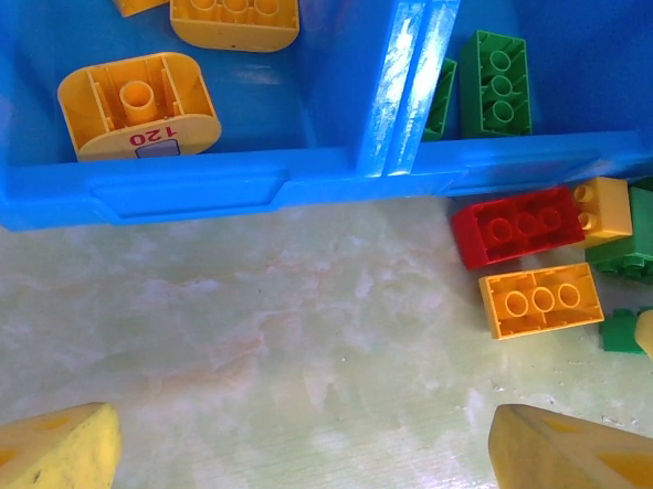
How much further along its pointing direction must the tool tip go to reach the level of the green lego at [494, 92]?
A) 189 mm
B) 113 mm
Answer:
A
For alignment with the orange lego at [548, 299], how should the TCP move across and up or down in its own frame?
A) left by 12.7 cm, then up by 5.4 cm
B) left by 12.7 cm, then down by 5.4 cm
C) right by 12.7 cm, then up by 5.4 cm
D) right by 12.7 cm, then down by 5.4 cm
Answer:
D
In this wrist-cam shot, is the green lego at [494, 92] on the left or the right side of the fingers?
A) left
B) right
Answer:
B
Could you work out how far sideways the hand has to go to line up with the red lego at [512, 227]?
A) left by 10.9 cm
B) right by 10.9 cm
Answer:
B
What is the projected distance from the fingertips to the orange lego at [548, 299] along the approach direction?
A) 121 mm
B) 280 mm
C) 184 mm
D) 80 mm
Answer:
A
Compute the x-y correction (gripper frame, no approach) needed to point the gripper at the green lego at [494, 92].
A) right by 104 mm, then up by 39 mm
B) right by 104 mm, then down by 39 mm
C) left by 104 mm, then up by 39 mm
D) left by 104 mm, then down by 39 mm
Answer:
A
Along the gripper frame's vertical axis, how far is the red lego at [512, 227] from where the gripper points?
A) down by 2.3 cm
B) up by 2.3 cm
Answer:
A
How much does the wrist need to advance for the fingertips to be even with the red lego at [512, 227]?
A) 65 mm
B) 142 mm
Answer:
B
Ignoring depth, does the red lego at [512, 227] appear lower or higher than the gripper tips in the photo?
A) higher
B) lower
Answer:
A
